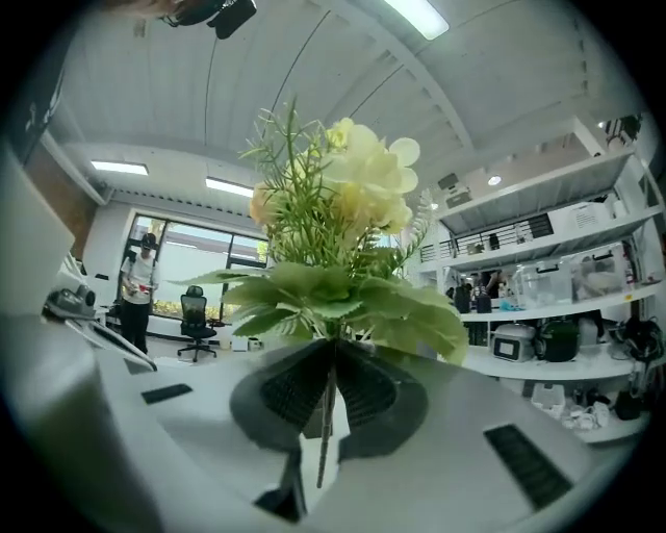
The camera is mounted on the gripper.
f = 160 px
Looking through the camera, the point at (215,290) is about 9.9 feet away.
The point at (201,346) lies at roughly 6.6 feet from the camera.
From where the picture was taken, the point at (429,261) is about 21.3 feet away.
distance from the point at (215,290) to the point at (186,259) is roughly 3.2 feet
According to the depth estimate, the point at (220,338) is 8.3 feet from the camera.
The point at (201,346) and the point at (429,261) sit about 26.6 feet from each other.
